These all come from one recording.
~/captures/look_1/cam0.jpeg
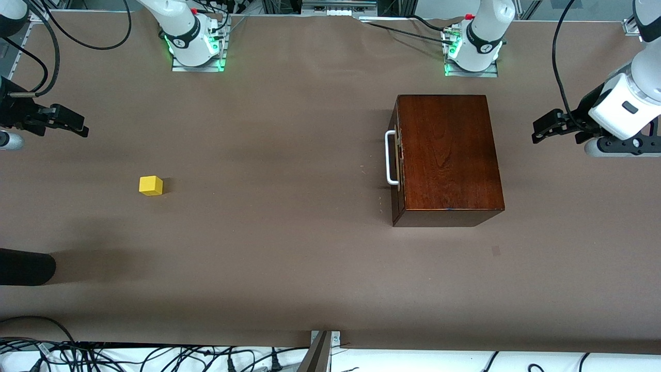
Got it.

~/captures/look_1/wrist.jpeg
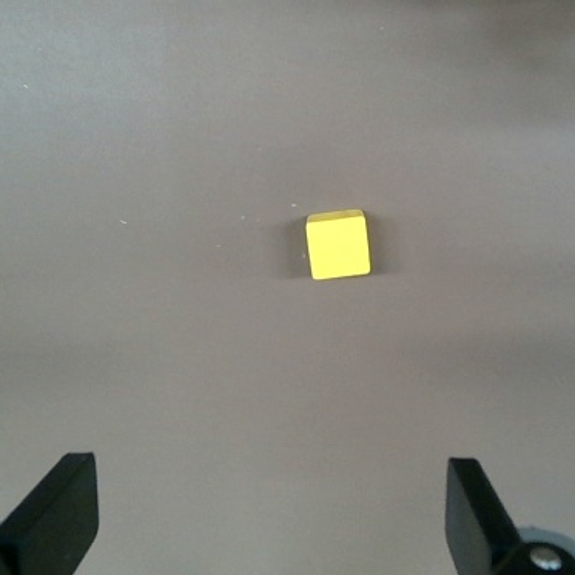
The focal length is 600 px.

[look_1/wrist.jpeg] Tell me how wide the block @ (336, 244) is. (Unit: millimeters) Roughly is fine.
50
